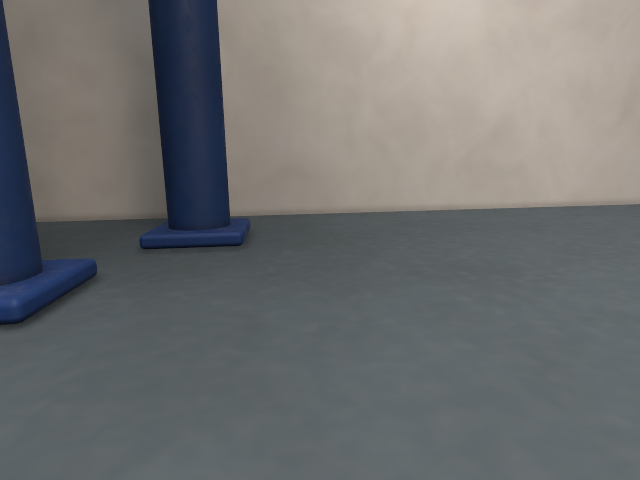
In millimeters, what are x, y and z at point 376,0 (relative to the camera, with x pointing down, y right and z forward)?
(-1338, 316, 2378)

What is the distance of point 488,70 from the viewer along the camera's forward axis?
2.501m

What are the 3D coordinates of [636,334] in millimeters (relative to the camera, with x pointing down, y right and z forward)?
(182, 608, 818)

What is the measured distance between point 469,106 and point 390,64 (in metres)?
0.536

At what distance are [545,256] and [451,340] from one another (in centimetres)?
81.9

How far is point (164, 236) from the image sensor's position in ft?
5.413

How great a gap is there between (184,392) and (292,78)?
83.35 inches

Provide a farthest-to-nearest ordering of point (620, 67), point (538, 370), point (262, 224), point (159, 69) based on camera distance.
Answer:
point (620, 67) > point (262, 224) > point (159, 69) > point (538, 370)

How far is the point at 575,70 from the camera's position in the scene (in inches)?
100.08

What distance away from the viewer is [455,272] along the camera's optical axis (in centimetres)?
126.4

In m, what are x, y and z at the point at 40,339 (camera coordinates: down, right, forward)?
(0.198, -0.557, 0.848)

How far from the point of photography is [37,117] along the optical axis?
2356 mm

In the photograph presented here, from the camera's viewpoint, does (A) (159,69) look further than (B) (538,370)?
Yes

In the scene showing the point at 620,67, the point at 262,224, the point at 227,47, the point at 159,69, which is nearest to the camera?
the point at 159,69

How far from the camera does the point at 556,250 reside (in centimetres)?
151.7

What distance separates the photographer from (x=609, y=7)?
8.159 feet

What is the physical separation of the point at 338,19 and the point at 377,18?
22.1cm

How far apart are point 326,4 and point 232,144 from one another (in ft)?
3.067

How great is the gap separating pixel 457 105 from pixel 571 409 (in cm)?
224.8

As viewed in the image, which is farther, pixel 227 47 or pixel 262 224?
pixel 227 47

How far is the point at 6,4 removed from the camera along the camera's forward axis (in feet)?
7.342

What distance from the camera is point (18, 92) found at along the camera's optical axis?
91.49 inches

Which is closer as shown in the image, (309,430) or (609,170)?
(309,430)
